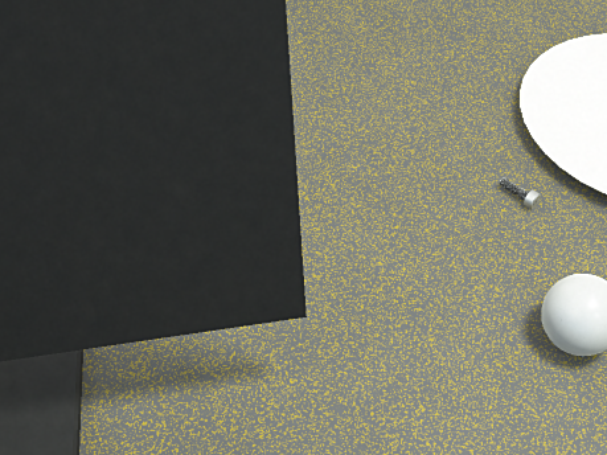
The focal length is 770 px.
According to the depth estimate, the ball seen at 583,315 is 50 centimeters from the camera.
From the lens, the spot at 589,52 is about 75 centimeters away.
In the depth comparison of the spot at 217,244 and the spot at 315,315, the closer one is the spot at 217,244.
